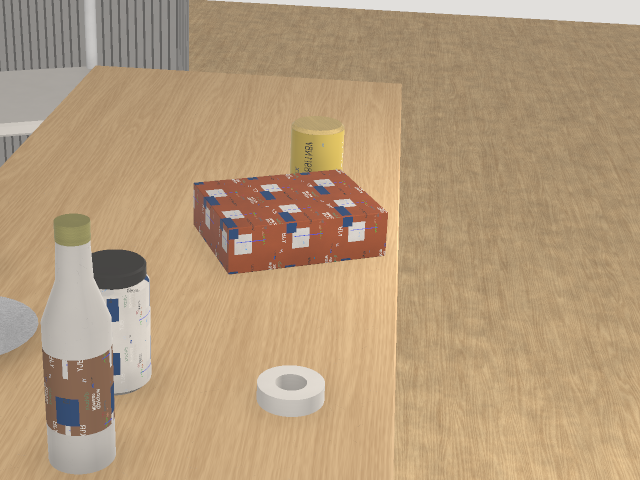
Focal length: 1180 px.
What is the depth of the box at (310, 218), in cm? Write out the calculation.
True size ≈ 24.9 cm
Edge pixels: (197, 229), (387, 212)
Size in the image = sqrt((387 - 197)^2 + (229 - 212)^2) = 191 px
Distance = focal length * true size / size in the image = 1180 * 24.9 / 191 = 153.8 cm
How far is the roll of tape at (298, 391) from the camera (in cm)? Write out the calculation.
True size ≈ 6.5 cm
Edge pixels: (257, 391), (324, 391)
Size in the image = 324 - 257 = 67 px
Distance = focal length * true size / size in the image = 1180 * 6.5 / 67 = 114.5 cm
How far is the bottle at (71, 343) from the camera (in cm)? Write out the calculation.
True size ≈ 5.9 cm
Edge pixels: (42, 345), (112, 342)
Size in the image = sqrt((112 - 42)^2 + (345 - 342)^2) = 70 px
Distance = focal length * true size / size in the image = 1180 * 5.9 / 70 = 99.5 cm
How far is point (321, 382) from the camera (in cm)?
117.1
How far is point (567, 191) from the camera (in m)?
3.599
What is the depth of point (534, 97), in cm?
451.8
